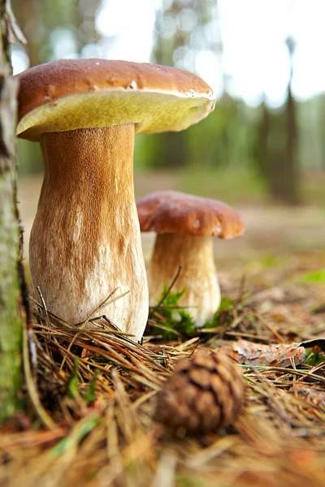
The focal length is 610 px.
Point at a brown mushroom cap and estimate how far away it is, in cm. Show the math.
Location: (110, 97)
Endpoints: (19, 97), (214, 96)
Size in the image = sqrt((214 - 19)^2 + (97 - 96)^2) = 195 px
Actual size ≈ 9.4 cm
Depth = focal length * actual size / size in the image = 610 * 9.4 / 195 = 29.4 cm
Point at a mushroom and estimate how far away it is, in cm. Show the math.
Location: (97, 178)
Endpoints: (78, 324), (110, 61)
Size in the image = sqrt((110 - 78)^2 + (324 - 61)^2) = 265 px
Actual size ≈ 14.5 cm
Depth = focal length * actual size / size in the image = 610 * 14.5 / 265 = 33.4 cm
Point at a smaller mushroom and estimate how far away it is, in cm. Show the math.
Location: (187, 247)
Endpoints: (179, 192), (198, 327)
Size in the image = sqrt((198 - 179)^2 + (327 - 192)^2) = 136 px
Actual size ≈ 9.7 cm
Depth = focal length * actual size / size in the image = 610 * 9.7 / 136 = 43.5 cm
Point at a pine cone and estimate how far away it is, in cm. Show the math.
Location: (201, 394)
Endpoints: (159, 421), (237, 369)
Size in the image = sqrt((237 - 159)^2 + (421 - 369)^2) = 94 px
Actual size ≈ 3.9 cm
Depth = focal length * actual size / size in the image = 610 * 3.9 / 94 = 25.3 cm
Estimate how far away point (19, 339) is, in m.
0.265
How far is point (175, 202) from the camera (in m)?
0.413
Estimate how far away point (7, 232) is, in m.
0.260
